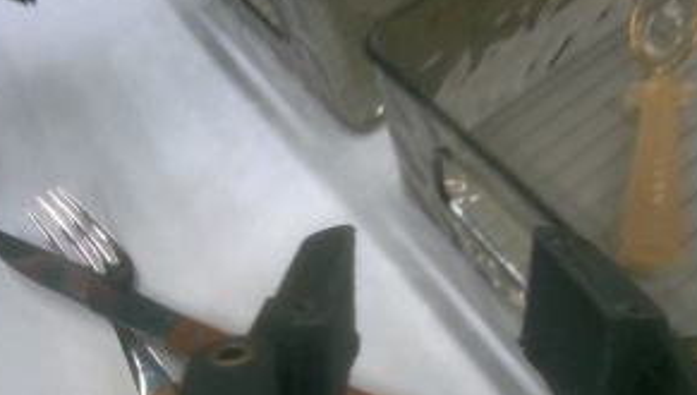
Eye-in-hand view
Operator: Pixel (144, 46) from the spoon @ (655, 171), distance?
Robot: about 10.1 inches
Operator: From this vantage point, how far off is pixel (554, 101)?
Robot: about 8.5 inches
Operator: Let me know the depth of the spoon @ (655, 171).
Robot: about 7.0 inches
Operator: Measure the straight-line distance from pixel (554, 101) to pixel (89, 226).
Robot: about 8.2 inches
Operator: Camera-to-pixel (374, 96) range?
Robot: about 8.6 inches
Operator: Guess how far pixel (144, 46) is from the lens.
Robot: about 11.5 inches
Operator: Could you check which is nearer to the camera, pixel (427, 175) or pixel (101, 120)?
Robot: pixel (427, 175)
Operator: What's the depth of pixel (525, 84) in this frame?
Robot: about 8.8 inches
